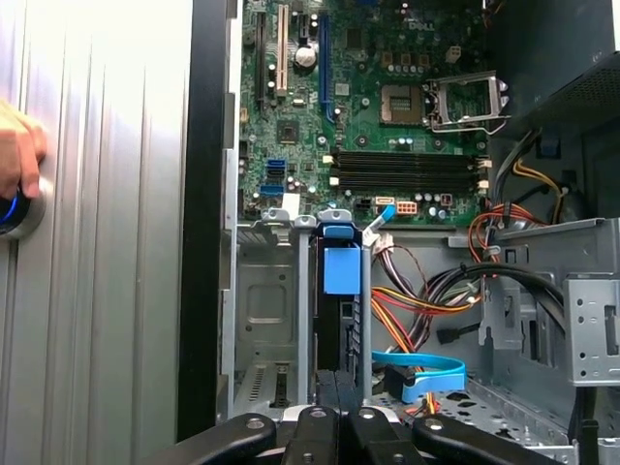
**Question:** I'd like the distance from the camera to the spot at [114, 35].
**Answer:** About 0.382 meters from the camera.

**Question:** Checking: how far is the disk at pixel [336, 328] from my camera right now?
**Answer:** Somewhere near 0.218 meters.

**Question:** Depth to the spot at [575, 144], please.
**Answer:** The spot at [575, 144] sits about 0.386 meters away.

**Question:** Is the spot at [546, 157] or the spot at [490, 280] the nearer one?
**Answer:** The spot at [490, 280] is closer to the camera.

